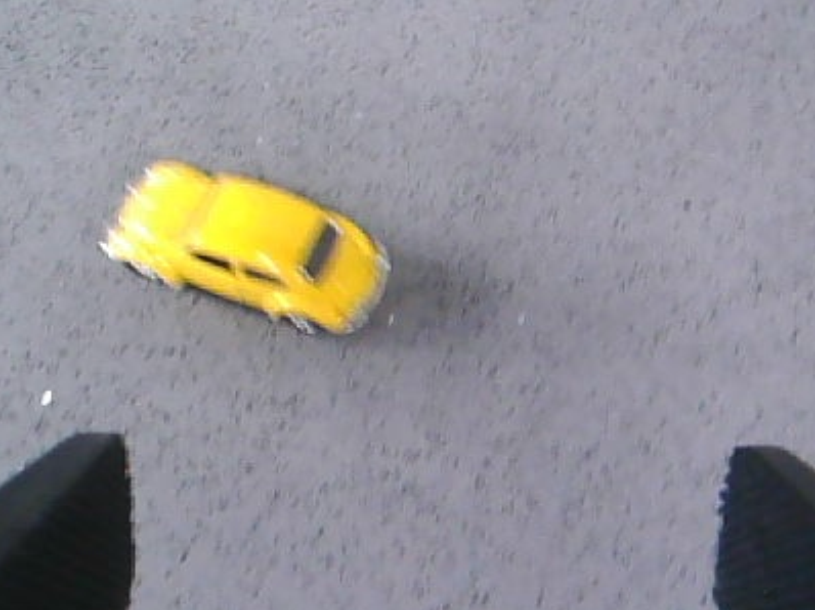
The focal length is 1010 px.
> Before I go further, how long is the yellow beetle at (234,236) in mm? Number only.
99
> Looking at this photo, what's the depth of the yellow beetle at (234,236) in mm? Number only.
336
